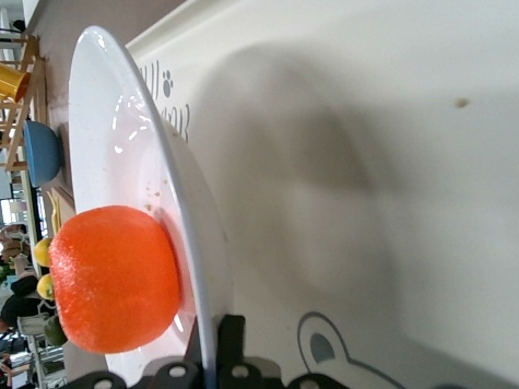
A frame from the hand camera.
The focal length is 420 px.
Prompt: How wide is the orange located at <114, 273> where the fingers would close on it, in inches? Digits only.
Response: 2.1

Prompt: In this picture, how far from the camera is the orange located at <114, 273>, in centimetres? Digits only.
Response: 18.8

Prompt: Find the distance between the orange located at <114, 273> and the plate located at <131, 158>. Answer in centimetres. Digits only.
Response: 7.9

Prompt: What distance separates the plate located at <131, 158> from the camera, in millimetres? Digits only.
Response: 244

